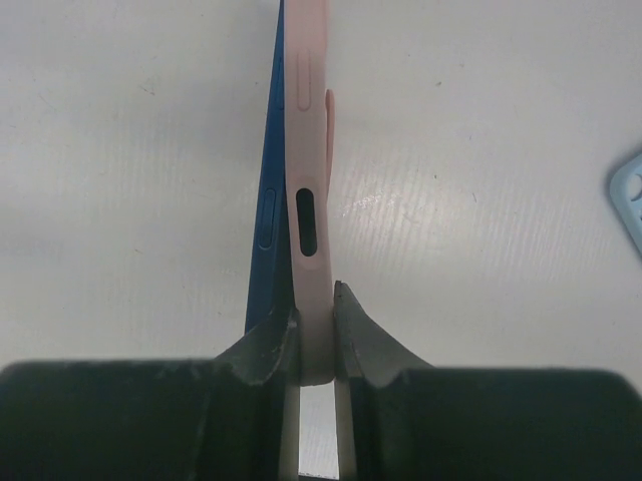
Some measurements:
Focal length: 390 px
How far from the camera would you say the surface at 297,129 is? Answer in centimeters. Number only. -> 10.8
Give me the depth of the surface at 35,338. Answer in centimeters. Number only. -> 23.4
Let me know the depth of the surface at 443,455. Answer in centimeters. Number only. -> 2.9
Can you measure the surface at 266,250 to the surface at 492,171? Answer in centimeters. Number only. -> 16.9
